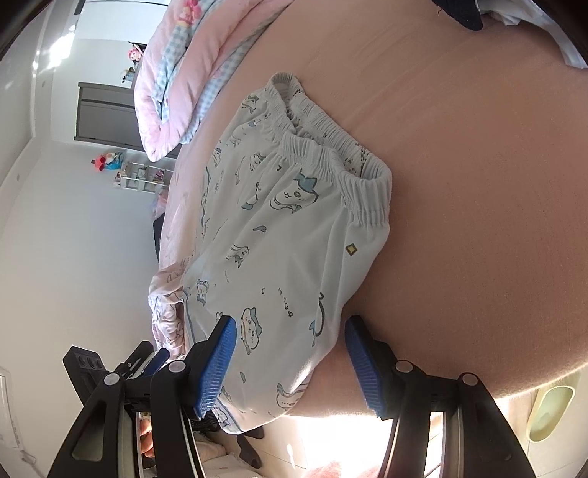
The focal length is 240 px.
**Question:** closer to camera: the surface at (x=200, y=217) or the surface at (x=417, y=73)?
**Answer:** the surface at (x=417, y=73)

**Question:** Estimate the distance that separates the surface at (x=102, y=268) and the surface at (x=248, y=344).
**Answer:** approx. 230.6 cm

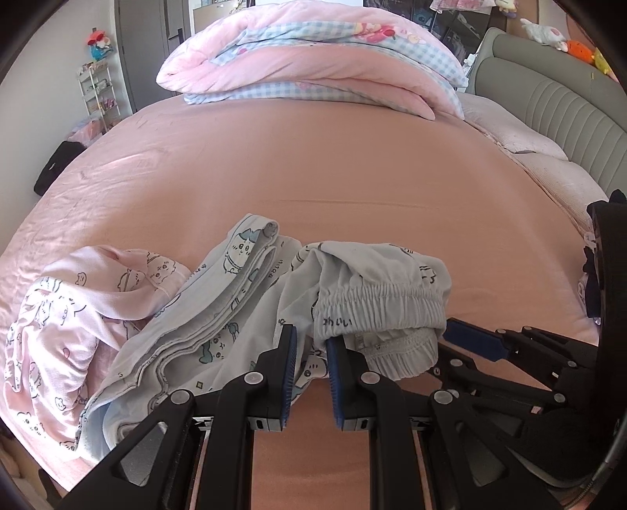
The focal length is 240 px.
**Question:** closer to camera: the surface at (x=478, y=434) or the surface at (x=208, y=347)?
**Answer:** the surface at (x=478, y=434)

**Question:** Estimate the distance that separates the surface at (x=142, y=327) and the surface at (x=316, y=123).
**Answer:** approx. 48.9 cm

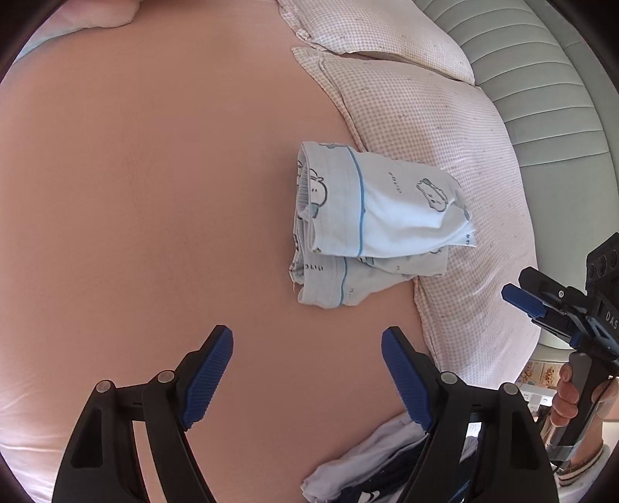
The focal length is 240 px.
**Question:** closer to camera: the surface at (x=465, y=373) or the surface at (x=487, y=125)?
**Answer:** the surface at (x=465, y=373)

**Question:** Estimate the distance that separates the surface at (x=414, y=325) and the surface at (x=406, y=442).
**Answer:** approx. 14.6 cm

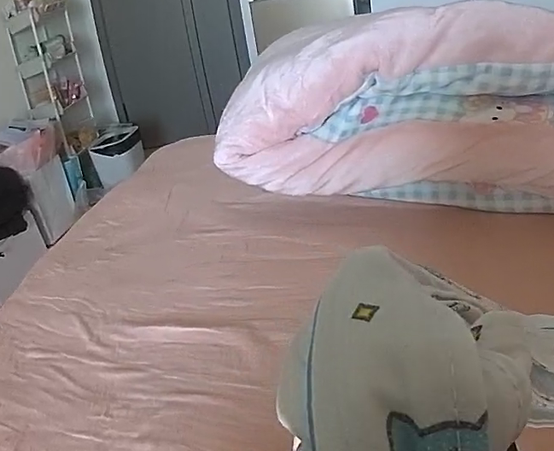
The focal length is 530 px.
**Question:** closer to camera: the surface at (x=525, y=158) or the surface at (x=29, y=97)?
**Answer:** the surface at (x=525, y=158)

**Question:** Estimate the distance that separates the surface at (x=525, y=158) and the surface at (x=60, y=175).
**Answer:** approx. 214.2 cm

